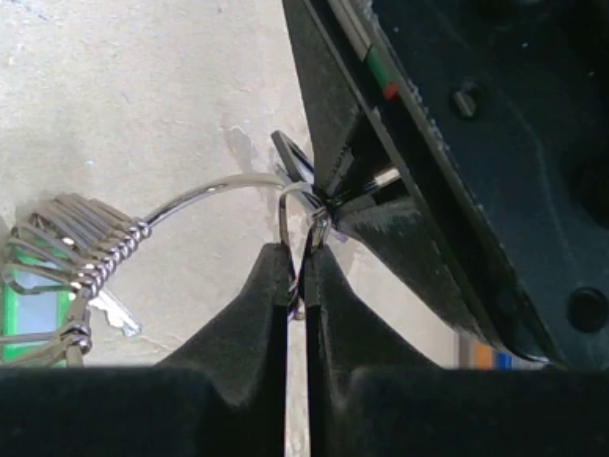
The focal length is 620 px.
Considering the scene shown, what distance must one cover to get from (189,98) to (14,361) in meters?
0.122

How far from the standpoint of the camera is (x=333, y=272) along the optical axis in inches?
4.80

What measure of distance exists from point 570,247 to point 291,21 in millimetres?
49

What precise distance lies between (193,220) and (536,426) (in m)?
0.244

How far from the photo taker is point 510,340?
2.42 inches

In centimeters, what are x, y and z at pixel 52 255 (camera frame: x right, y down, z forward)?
(-8.4, 0.9, 20.4)

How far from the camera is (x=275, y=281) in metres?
0.115

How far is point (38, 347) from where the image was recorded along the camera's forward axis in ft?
0.717

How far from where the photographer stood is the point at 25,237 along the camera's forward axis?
0.210 m

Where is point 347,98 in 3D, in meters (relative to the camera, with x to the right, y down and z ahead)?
(0.005, -0.016, 0.073)

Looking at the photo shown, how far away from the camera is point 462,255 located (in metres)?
0.062

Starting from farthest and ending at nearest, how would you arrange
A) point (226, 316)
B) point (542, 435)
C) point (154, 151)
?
point (154, 151)
point (226, 316)
point (542, 435)

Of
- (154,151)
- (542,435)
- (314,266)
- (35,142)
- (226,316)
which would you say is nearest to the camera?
(542,435)

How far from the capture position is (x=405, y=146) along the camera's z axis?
0.207 feet

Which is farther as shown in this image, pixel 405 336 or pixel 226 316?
pixel 405 336

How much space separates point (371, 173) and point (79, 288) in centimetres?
13.8

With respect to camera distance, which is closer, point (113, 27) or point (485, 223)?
point (485, 223)

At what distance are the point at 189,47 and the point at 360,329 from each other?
0.196 m

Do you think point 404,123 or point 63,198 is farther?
point 63,198

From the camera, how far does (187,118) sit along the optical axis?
0.260 meters

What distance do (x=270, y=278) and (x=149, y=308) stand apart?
153 millimetres

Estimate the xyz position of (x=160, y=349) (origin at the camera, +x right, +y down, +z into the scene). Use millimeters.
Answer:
(-61, 51, 263)

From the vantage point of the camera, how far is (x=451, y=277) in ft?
0.223
